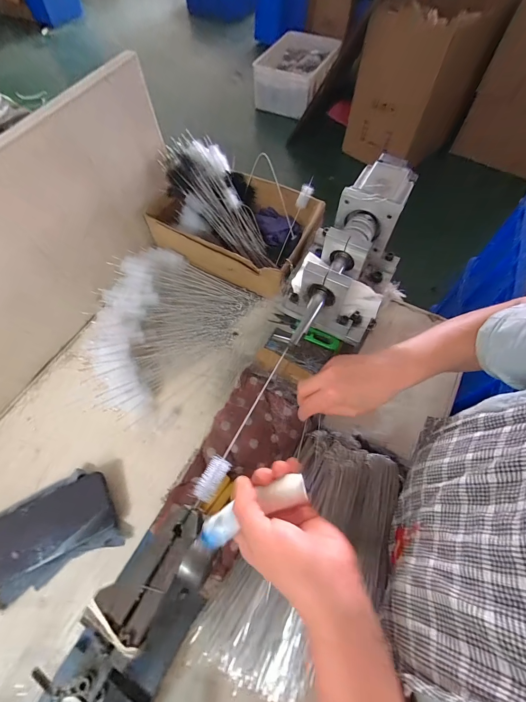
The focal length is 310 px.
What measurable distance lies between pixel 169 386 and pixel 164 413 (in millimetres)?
45

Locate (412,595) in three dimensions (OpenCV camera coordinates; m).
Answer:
(0.118, 0.192, 0.243)

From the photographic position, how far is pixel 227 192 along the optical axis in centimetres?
57.0

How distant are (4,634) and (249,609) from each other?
29.5 cm

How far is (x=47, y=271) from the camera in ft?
1.48

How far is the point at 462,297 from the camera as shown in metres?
0.88

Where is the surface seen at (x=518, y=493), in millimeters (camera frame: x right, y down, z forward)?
(175, 97, 212)

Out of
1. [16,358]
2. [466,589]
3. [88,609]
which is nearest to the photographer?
[466,589]

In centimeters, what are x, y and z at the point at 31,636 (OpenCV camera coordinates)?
(-27.8, 34.2, 37.1)

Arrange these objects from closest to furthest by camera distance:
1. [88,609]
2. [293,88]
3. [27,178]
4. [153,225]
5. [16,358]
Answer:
[88,609] < [27,178] < [16,358] < [153,225] < [293,88]

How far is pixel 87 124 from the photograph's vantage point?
1.375 ft

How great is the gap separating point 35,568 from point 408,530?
1.477 ft

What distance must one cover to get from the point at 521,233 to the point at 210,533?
0.91 m

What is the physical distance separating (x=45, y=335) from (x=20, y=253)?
13.5 cm

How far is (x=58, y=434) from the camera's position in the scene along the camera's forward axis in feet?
1.58

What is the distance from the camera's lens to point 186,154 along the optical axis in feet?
1.79

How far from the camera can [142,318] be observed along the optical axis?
1.705ft

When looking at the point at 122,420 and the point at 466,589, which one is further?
the point at 122,420

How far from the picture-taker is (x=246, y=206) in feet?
1.90

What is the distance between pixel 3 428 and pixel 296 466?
47.3cm

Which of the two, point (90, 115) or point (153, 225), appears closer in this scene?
point (90, 115)

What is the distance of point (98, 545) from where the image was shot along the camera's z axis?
40.3 cm

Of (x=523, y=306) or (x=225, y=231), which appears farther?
(x=225, y=231)
